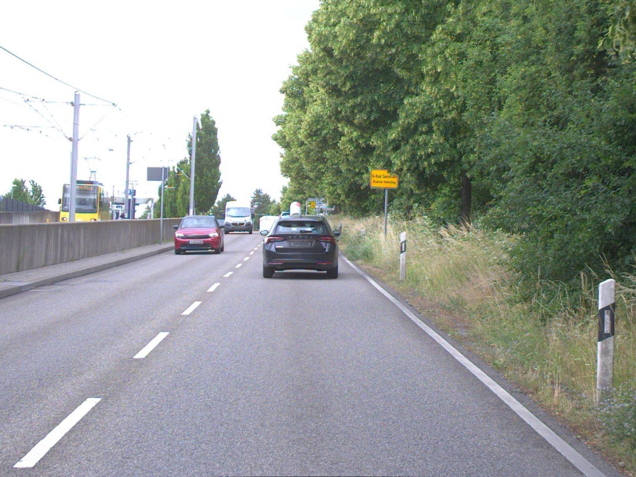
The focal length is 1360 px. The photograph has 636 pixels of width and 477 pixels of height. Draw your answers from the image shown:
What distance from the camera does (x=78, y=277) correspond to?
3015 cm

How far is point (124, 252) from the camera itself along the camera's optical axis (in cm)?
4415

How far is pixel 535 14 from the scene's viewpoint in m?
18.0

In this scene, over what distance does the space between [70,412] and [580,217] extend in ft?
24.2

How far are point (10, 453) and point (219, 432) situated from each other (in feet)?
5.07

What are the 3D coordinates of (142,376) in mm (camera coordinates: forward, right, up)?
(12710, -1636, -1282)

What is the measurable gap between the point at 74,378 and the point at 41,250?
18745 mm

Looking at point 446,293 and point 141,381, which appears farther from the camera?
point 446,293

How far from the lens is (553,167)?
17980 millimetres

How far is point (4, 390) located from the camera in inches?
461

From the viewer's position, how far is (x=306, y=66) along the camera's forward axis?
6897 centimetres

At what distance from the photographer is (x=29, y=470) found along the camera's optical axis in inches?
322

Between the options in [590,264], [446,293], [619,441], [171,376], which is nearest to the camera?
[619,441]

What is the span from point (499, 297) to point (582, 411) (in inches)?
366

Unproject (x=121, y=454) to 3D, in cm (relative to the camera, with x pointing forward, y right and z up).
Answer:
(869, -126, -137)

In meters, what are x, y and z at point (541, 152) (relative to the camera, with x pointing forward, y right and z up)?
(16.35, 2.68, 1.03)

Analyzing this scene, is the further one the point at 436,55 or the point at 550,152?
the point at 436,55

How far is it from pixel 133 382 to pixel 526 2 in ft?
30.5

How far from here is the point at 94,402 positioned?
10892 millimetres

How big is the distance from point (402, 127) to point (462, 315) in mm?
15417

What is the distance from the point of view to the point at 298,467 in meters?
8.27

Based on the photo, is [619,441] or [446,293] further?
[446,293]

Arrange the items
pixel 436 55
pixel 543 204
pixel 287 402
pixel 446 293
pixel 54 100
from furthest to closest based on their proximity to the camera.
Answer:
1. pixel 54 100
2. pixel 446 293
3. pixel 436 55
4. pixel 543 204
5. pixel 287 402
